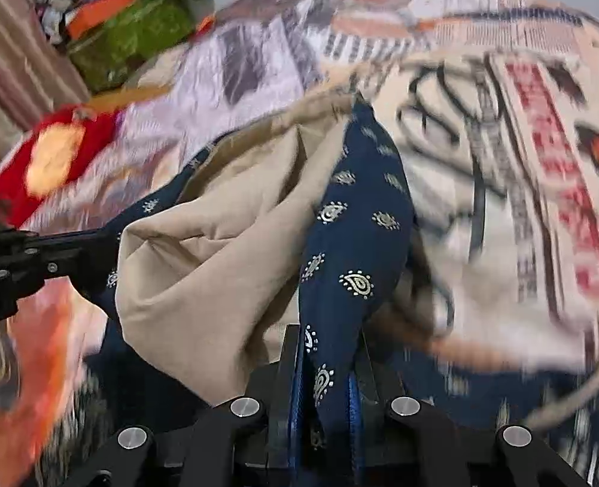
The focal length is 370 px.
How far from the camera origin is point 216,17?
0.59m

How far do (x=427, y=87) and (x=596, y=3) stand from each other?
1.19 meters

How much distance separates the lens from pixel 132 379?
28.7 cm

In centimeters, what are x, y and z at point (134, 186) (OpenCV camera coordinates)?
(-20.5, -6.9, 42.1)

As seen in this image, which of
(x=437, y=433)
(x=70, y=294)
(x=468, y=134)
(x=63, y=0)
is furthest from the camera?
(x=63, y=0)

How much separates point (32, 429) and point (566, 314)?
0.52 m

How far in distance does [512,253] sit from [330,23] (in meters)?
0.41

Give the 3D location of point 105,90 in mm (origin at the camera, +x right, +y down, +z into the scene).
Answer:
(-940, -720, 1477)

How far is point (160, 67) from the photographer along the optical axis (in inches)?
35.67

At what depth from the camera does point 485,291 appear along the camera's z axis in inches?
8.24

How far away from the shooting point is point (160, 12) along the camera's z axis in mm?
1303

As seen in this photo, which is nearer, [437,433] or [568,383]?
[437,433]

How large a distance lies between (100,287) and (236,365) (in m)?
0.11

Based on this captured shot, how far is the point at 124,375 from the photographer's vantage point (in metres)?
0.29

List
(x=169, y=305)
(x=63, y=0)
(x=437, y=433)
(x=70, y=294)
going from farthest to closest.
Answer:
(x=63, y=0) → (x=70, y=294) → (x=169, y=305) → (x=437, y=433)

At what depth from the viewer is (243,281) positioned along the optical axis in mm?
133

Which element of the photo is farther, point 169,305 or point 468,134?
point 468,134

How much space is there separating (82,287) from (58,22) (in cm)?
176.7

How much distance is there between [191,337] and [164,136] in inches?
16.36

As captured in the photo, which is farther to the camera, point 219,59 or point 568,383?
point 219,59

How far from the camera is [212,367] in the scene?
13.3 cm

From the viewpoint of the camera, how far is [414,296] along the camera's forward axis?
0.764ft

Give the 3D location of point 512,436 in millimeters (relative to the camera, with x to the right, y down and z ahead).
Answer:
(44, 41, 60)
